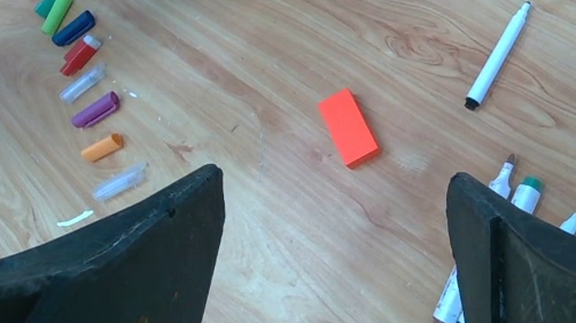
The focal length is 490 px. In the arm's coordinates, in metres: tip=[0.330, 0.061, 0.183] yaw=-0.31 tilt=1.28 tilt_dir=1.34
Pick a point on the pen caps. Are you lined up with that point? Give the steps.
Pen caps: at (94, 109)
Spot straight below the gripper: (412, 252)
Error right in the image ≈ -0.255 m
Error up in the image ≈ 0.120 m
Image right, in the arm's axes = (cos(yaw), sin(yaw)) = (cos(-0.31), sin(-0.31)) = (0.952, -0.305)
Image up, in the arm's axes = (-sin(yaw), cos(yaw)) = (0.305, 0.952)
Move = error right · image right + error up · image up = -0.255 · (0.952, -0.305) + 0.120 · (0.305, 0.952) = (-0.206, 0.192) m
Target = tip + move = (0.330, 0.061) + (-0.206, 0.192) = (0.124, 0.253) m
Length of the move = √((-0.206)² + 0.192²) = 0.282 m
Lined up (within 0.02 m)? 0.282 ≥ 0.02, so no
